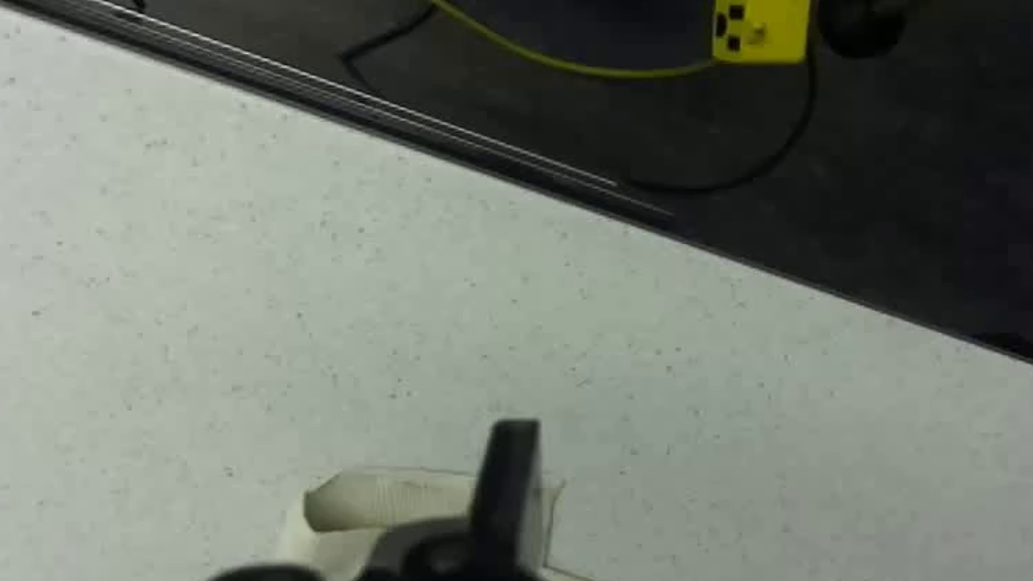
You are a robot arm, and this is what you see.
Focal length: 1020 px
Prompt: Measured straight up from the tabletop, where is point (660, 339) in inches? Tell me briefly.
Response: Relative to the tabletop, the height of point (660, 339) is 0.0 inches.

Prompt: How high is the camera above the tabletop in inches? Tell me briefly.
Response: The lens's height over the tabletop is 16.9 inches.

